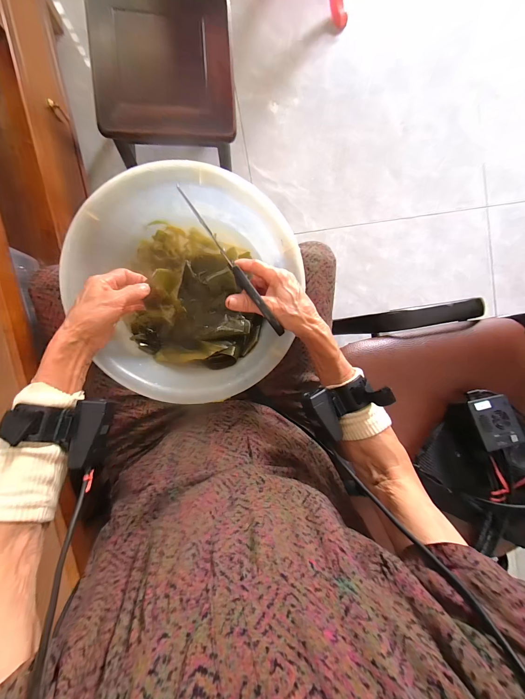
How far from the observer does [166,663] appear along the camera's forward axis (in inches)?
6.40

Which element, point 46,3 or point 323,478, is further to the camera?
point 46,3

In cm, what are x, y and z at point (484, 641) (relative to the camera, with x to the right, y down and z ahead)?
(14.1, 18.6, 17.1)

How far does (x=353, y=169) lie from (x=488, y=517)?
96.8 centimetres

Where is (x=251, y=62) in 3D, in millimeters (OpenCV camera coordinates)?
(-34, -846, 791)

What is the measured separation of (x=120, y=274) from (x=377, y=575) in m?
0.428

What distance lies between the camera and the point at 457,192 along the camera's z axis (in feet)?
2.893

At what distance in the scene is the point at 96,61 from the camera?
522mm

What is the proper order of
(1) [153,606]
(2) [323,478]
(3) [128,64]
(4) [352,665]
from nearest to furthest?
(4) [352,665], (1) [153,606], (2) [323,478], (3) [128,64]

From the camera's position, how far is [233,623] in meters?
0.177

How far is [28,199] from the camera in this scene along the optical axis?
1.648ft

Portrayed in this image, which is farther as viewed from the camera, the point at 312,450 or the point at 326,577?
the point at 312,450

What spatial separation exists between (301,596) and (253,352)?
1.037 ft

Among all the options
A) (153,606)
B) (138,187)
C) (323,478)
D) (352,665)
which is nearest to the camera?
(352,665)

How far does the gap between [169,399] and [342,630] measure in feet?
0.986

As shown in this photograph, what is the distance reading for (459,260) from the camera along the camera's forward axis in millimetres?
942

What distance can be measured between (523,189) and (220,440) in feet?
4.889

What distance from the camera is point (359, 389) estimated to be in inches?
13.07

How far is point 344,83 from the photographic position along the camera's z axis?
0.821 meters

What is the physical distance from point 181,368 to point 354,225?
2.481ft

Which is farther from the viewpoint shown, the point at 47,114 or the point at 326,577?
the point at 47,114

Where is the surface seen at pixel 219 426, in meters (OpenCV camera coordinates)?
(-0.060, 0.109, 0.378)

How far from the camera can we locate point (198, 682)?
0.495 ft
